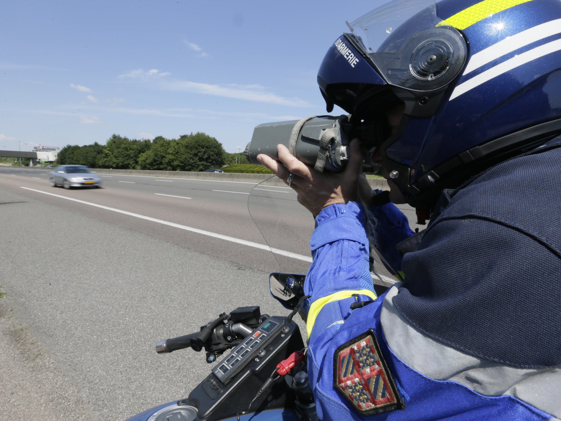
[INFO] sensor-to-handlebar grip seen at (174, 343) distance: 986 millimetres
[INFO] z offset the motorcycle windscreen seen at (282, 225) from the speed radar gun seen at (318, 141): 279 millimetres
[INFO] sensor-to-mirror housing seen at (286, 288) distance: 1064 millimetres
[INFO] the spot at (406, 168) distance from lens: 912 millimetres
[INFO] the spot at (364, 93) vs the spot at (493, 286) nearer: the spot at (493, 286)
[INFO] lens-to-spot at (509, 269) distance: 562 millimetres
